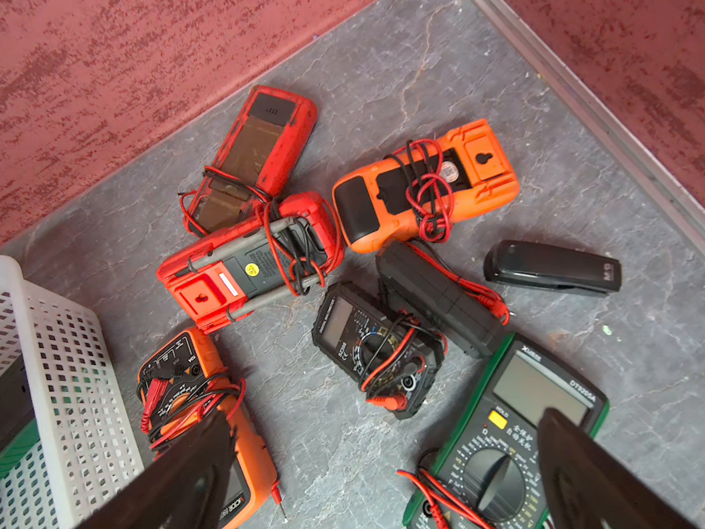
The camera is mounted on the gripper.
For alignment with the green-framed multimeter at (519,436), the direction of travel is right.
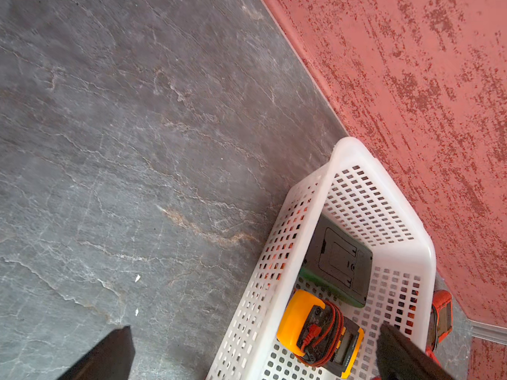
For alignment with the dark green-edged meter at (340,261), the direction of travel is right.
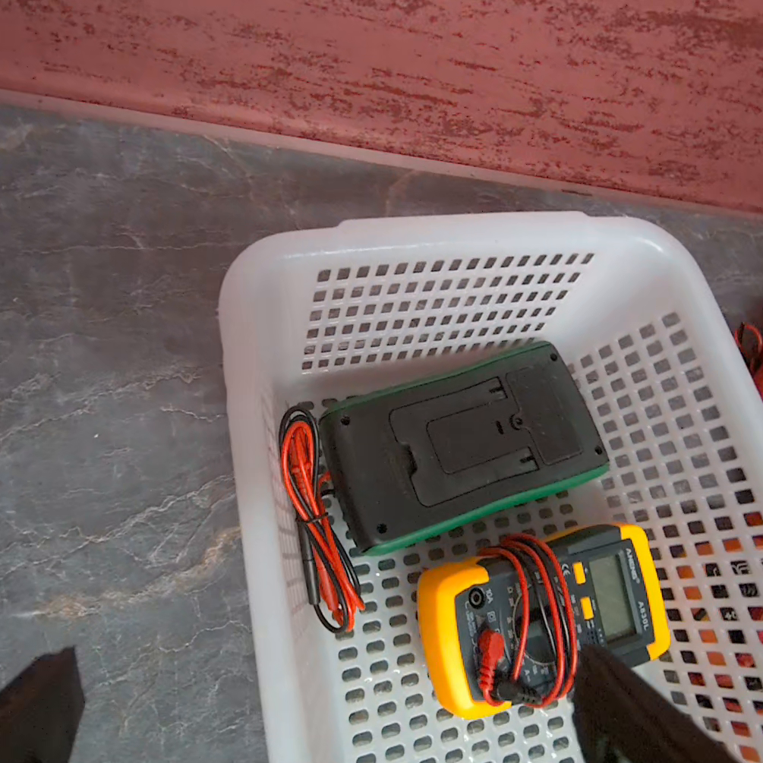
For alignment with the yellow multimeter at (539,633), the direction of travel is right.
